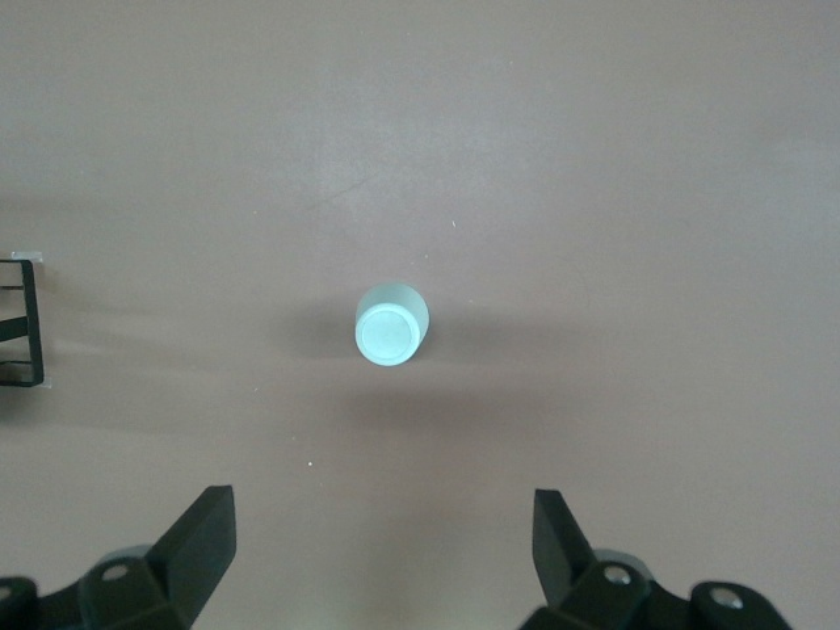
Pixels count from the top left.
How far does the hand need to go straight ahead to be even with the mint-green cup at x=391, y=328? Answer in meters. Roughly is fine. 0.28 m.
